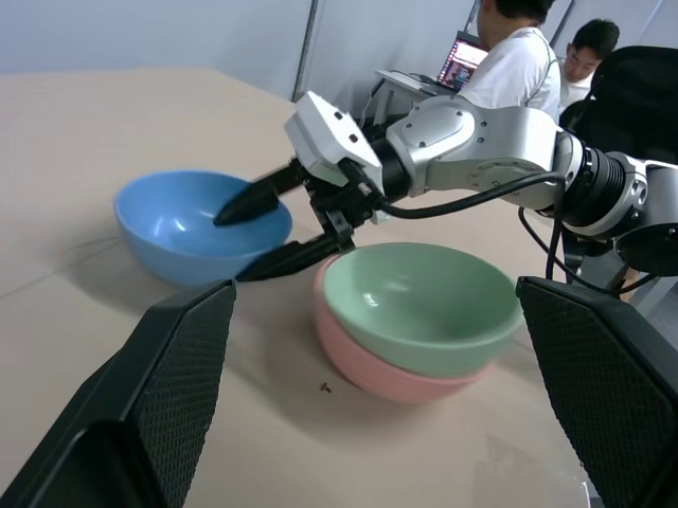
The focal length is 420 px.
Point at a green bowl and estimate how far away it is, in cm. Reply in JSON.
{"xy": [431, 309], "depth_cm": 33.1}
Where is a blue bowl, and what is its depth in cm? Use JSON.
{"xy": [165, 211], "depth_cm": 35.7}
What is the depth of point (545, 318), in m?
0.087
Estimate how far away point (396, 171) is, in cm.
28.8
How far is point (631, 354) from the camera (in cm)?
6.4
